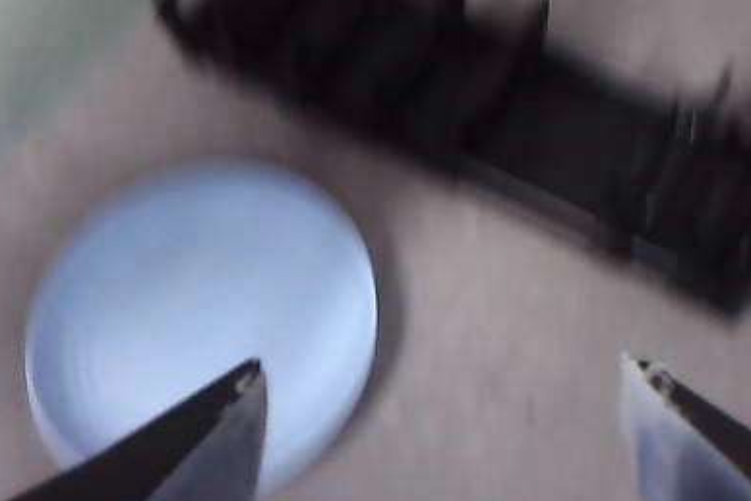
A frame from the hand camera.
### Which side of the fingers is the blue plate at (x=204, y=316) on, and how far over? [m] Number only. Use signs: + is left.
+0.151

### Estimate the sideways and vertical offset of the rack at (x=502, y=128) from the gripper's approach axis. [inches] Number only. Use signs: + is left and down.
(-1.1, +3.0)

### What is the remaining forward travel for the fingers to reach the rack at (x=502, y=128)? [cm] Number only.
41.3

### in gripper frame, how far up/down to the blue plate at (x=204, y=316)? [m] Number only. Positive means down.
+0.171

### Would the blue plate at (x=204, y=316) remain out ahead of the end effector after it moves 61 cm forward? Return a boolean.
false

